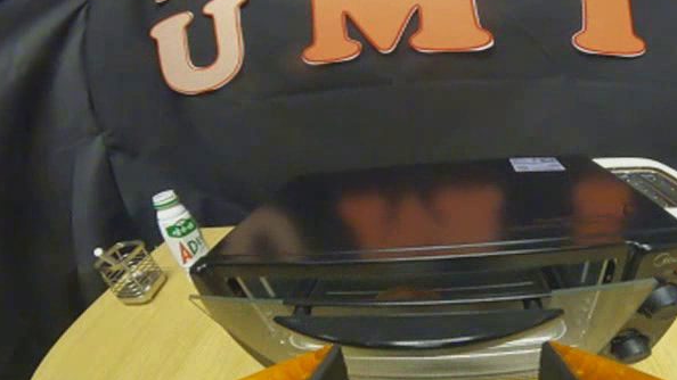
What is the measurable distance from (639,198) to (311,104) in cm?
75.2

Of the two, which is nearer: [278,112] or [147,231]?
[278,112]

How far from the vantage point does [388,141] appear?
2.797 ft

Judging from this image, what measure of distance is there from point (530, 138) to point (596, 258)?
634mm

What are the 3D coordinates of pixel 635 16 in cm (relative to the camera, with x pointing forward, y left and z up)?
(54.4, -60.5, 48.2)

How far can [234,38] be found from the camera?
2.865 feet

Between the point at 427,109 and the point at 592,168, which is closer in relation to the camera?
the point at 592,168

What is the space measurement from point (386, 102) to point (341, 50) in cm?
17.9

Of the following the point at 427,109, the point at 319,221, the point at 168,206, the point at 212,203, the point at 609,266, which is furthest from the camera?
the point at 212,203

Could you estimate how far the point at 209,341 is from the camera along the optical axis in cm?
44.5

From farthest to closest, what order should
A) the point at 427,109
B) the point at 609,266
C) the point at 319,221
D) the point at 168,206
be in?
the point at 427,109 > the point at 168,206 > the point at 319,221 > the point at 609,266

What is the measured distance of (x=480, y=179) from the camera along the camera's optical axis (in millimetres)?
362

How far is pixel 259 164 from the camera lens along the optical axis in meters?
0.98

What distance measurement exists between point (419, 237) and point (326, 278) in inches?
2.83

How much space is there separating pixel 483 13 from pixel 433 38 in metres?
0.13

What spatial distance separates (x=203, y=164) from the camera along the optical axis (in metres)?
1.05

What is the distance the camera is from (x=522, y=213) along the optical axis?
0.852ft

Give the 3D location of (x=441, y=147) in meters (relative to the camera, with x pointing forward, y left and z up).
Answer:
(0.815, -0.228, 0.113)

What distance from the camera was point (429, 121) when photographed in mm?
804

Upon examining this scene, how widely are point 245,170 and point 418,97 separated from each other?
50.6cm

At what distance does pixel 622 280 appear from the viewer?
0.18m

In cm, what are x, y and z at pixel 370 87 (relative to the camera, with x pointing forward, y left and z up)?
(81.7, -6.2, 26.8)
